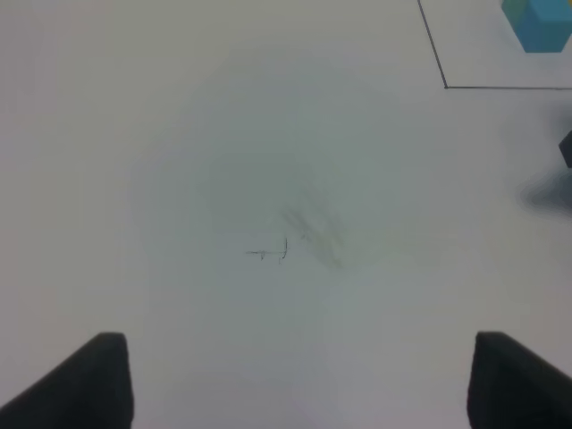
How far does the surface at <478, 311> lie from the point of view of this shot?
(A) 61 in
(B) 14 in
(C) 29 in
(D) 127 in
(B) 14 in
Compare the surface at <247, 46> with the surface at <104, 288>: which one is closer to the camera?
(A) the surface at <247, 46>
(B) the surface at <104, 288>
(B) the surface at <104, 288>
I'd like the distance from the camera to the surface at <375, 404>.
(A) 13 in
(B) 23 in
(A) 13 in
